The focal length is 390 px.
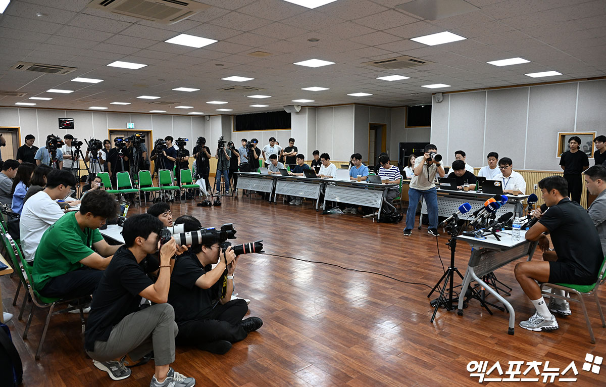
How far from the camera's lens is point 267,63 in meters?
7.06

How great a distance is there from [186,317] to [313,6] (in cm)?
335

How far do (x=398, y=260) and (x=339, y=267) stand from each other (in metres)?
0.81

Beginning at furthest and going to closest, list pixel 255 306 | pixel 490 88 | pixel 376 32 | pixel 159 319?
pixel 490 88
pixel 376 32
pixel 255 306
pixel 159 319

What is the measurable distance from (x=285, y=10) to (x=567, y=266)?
143 inches

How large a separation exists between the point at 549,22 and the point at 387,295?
375cm

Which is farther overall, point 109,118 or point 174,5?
point 109,118

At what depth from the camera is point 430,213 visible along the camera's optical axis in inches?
250

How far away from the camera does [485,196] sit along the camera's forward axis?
248 inches

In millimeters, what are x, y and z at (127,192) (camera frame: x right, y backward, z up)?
(-4112, -9164, 18)

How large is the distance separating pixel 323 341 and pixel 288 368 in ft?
1.42

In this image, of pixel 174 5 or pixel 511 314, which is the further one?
pixel 174 5

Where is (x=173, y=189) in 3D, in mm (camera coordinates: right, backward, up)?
(-3189, -9656, 93)

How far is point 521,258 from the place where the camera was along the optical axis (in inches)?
202

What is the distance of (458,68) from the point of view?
7.53 metres

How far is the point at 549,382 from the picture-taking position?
2.43 meters

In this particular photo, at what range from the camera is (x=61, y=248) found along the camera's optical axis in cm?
259

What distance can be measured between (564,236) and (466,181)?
12.4ft

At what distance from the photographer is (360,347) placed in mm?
2828

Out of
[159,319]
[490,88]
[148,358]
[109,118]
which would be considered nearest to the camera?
[159,319]

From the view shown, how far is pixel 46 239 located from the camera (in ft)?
8.59

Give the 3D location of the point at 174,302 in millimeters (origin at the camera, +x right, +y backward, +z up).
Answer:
(-882, -2703, -754)

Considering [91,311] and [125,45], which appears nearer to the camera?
[91,311]
